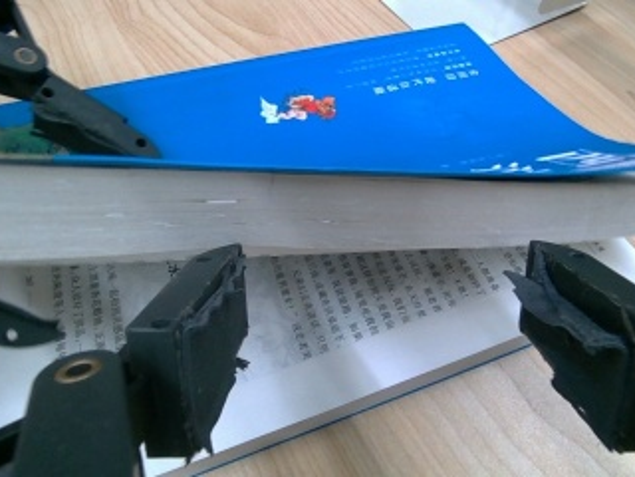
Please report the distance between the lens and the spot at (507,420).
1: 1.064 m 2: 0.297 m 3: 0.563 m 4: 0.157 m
4
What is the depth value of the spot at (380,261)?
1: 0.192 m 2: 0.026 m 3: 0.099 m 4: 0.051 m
1
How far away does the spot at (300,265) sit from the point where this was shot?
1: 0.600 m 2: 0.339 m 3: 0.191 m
3
